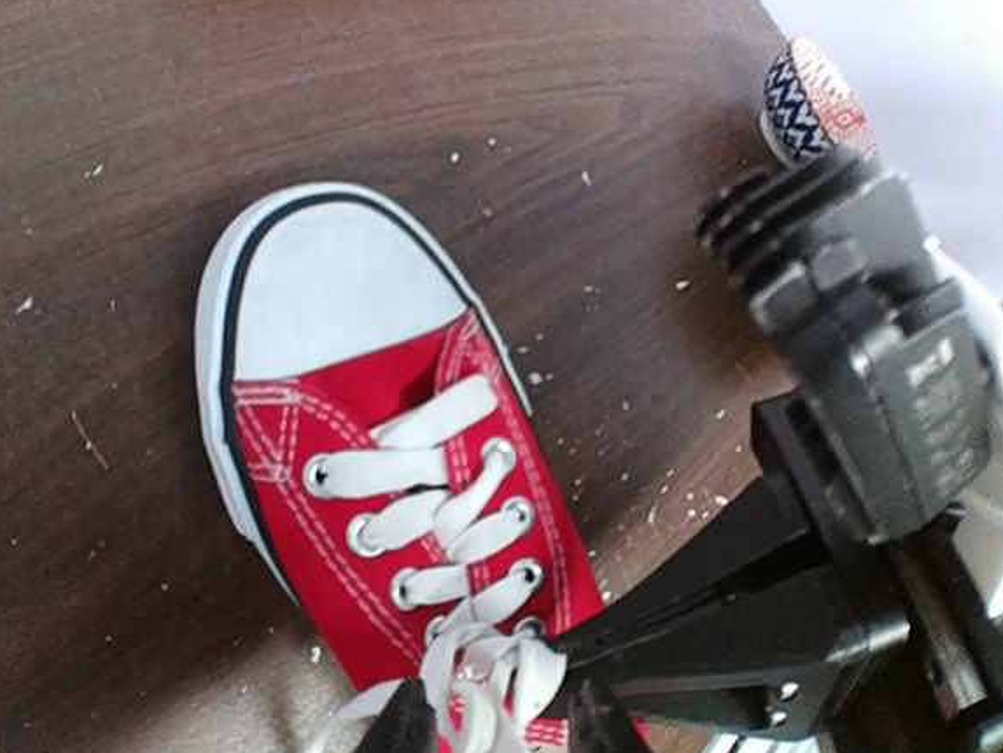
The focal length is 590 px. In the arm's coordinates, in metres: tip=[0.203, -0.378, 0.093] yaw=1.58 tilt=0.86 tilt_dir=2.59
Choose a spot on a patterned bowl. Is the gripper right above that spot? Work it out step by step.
Patterned bowl: at (811, 114)
Going straight down, the gripper lands at: (444, 681)
Gap right in the image ≈ 0.233 m
Gap up in the image ≈ 0.275 m
Image right, in the arm's axes = (cos(yaw), sin(yaw)) = (cos(1.58), sin(1.58)) = (-0.009, 1.000)
Image up, in the arm's axes = (-sin(yaw), cos(yaw)) = (-1.000, -0.009)
Move = gap right × image right + gap up × image up = 0.233 × (-0.009, 1.000) + 0.275 × (-1.000, -0.009) = (-0.277, 0.231) m
New position = tip + move = (0.203, -0.378) + (-0.277, 0.231) = (-0.074, -0.147) m
Distance to move = √((-0.277)² + 0.231²) = 0.361 m
Lined up (within 0.02 m)? 0.361 ≥ 0.02, so no
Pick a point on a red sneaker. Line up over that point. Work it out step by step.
Red sneaker: at (380, 464)
Going straight down, the gripper lands at: (444, 681)
Gap right in the image ≈ -0.011 m
Gap up in the image ≈ 0.047 m
Image right, in the arm's axes = (cos(yaw), sin(yaw)) = (cos(1.58), sin(1.58)) = (-0.009, 1.000)
Image up, in the arm's axes = (-sin(yaw), cos(yaw)) = (-1.000, -0.009)
Move = gap right × image right + gap up × image up = -0.011 × (-0.009, 1.000) + 0.047 × (-1.000, -0.009) = (-0.047, -0.011) m
New position = tip + move = (0.203, -0.378) + (-0.047, -0.011) = (0.156, -0.389) m
Distance to move = √((-0.047)² + (-0.011)²) = 0.048 m
Already lined up (within 0.02 m)? 0.048 ≥ 0.02, so no
